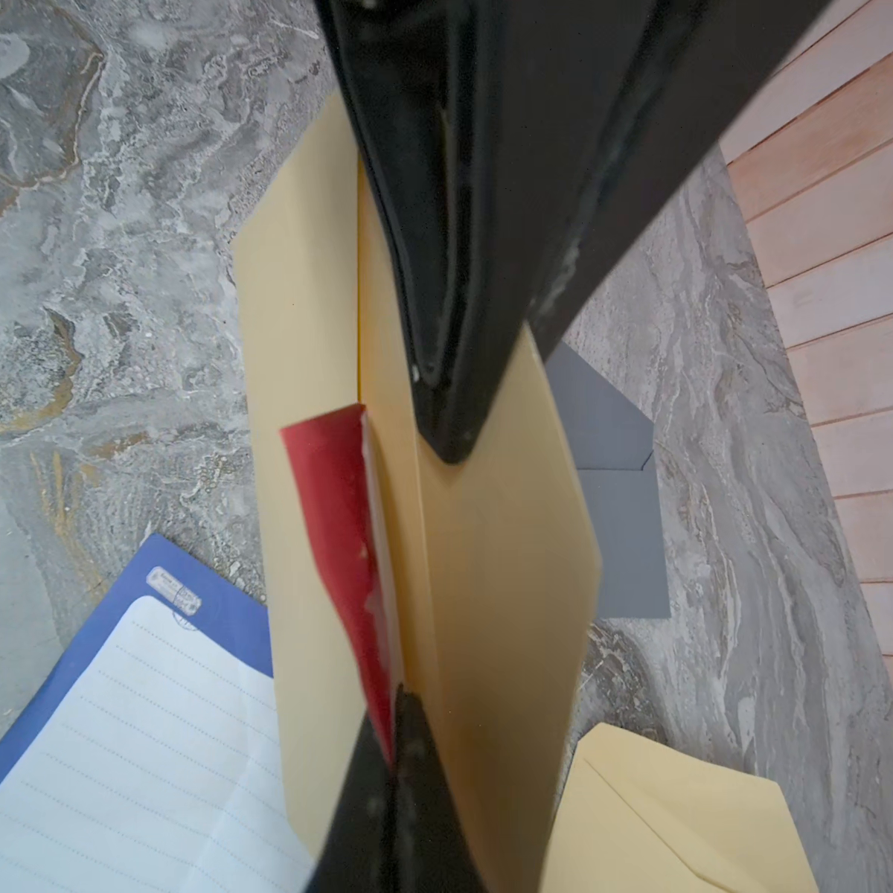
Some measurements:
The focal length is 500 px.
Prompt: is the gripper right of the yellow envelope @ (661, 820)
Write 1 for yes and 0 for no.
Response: 0

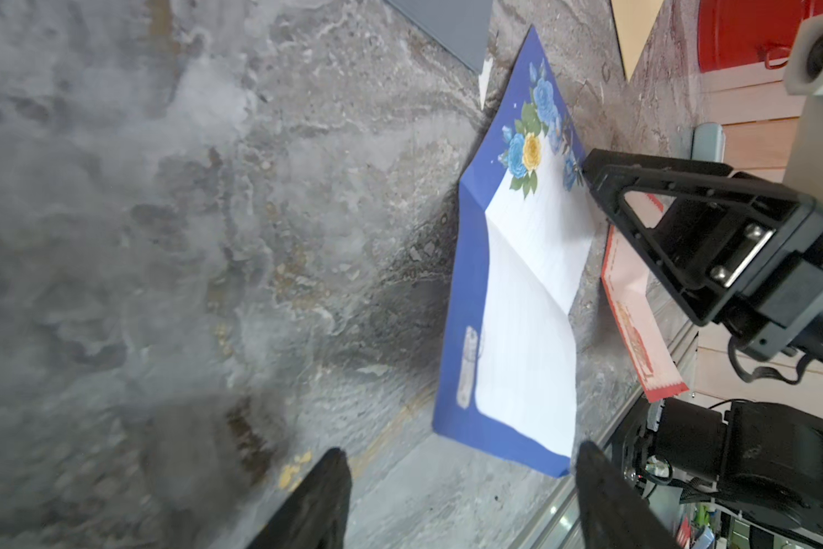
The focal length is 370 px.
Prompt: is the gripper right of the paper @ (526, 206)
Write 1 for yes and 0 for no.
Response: 0

